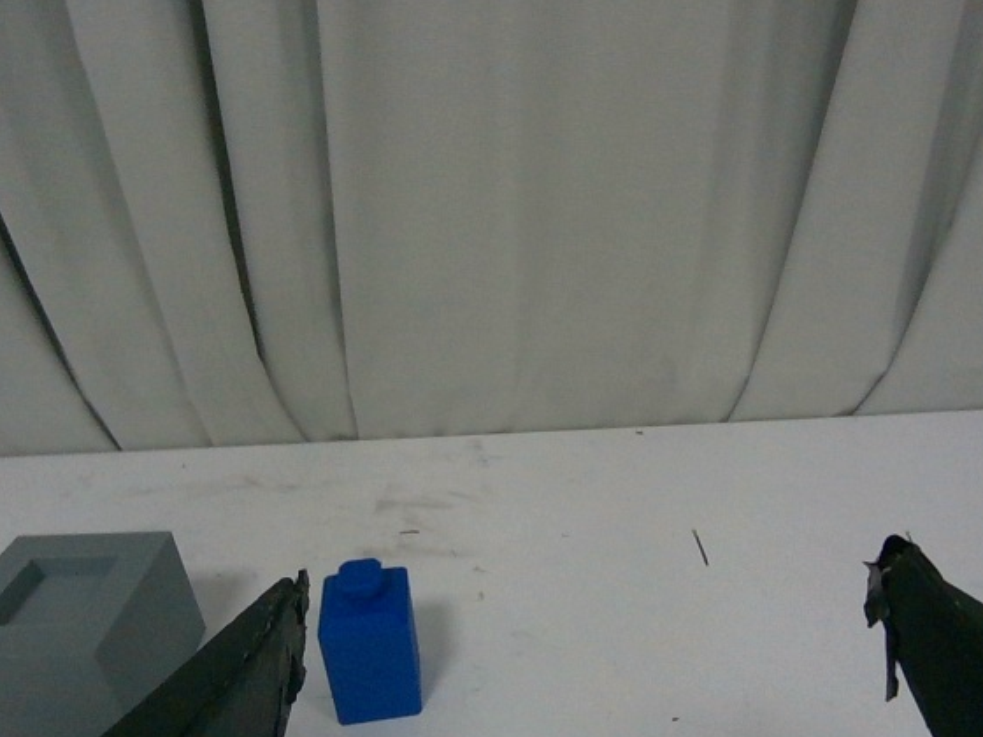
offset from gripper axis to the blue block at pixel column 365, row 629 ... 8 centimetres to the left, then 19 centimetres down
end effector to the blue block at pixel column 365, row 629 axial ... 17 centimetres
